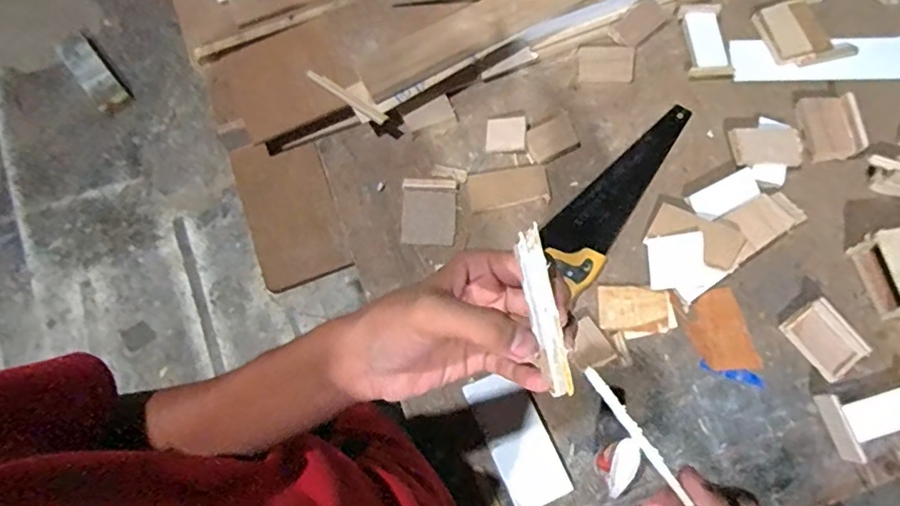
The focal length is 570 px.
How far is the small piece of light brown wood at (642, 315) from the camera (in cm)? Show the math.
Opposite edges: (597, 316), (675, 316)
Real size ~ 10.7 cm
Apparent size = 675 - 597 = 78 px
Depth = focal length * real size / apparent size = 570 * 10.7 / 78 = 78.2 cm
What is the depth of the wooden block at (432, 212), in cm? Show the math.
Opposite edges: (428, 178), (428, 245)
Real size ~ 9.8 cm
Apparent size = 245 - 178 = 67 px
Depth = focal length * real size / apparent size = 570 * 9.8 / 67 = 83.4 cm
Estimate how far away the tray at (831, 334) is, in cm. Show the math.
Opposite edges: (799, 309), (852, 367)
Real size ~ 10.2 cm
Apparent size = sqrt((852 - 799)**2 + (367 - 309)**2) = 79 px
Depth = focal length * real size / apparent size = 570 * 10.2 / 79 = 73.6 cm
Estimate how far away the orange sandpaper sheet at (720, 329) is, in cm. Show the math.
Opposite edges: (714, 288), (751, 370)
Real size ~ 12.1 cm
Apparent size = sqrt((751 - 714)**2 + (370 - 288)**2) = 90 px
Depth = focal length * real size / apparent size = 570 * 12.1 / 90 = 76.6 cm
